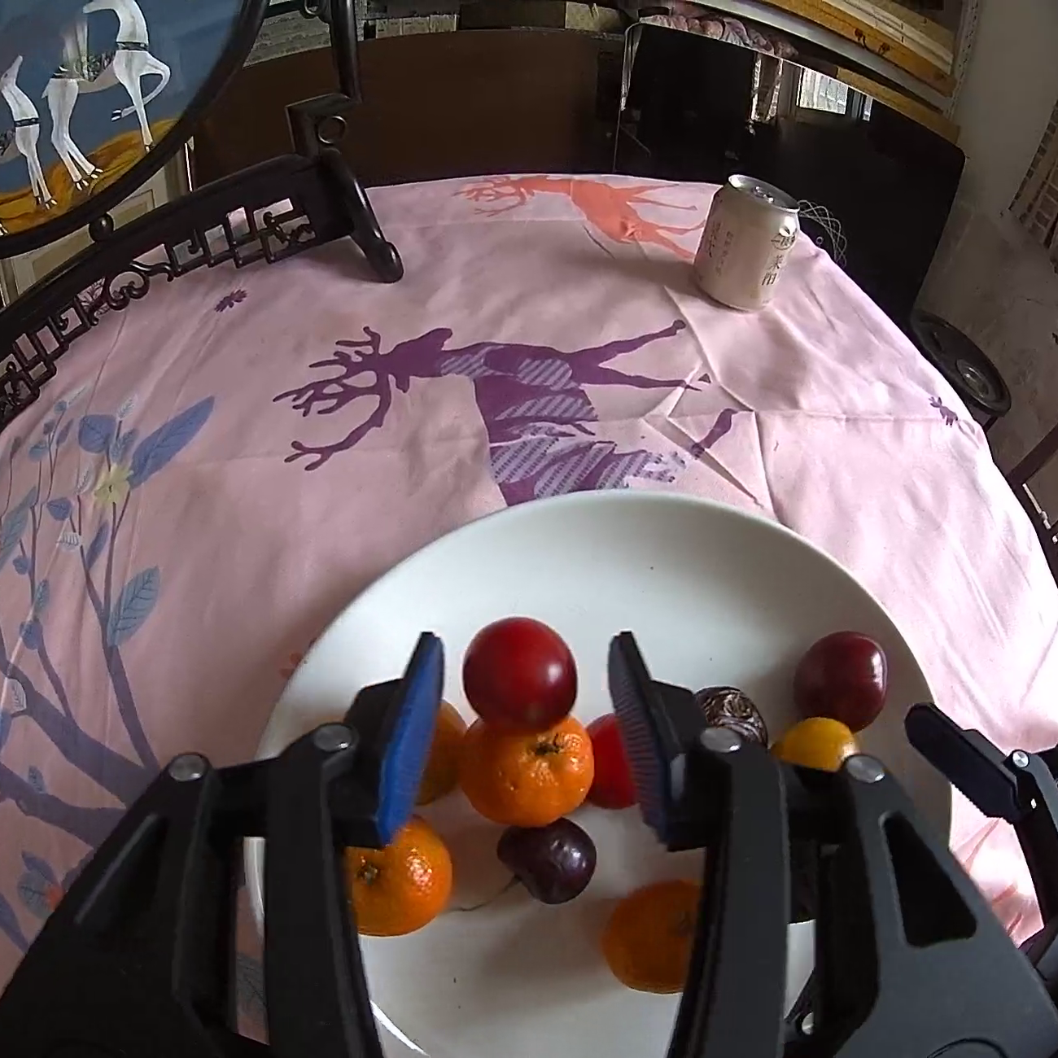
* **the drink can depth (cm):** 27.2
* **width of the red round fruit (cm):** 2.7
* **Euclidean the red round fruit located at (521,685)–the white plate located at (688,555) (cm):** 10.1
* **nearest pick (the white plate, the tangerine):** tangerine
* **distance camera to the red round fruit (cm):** 10.8
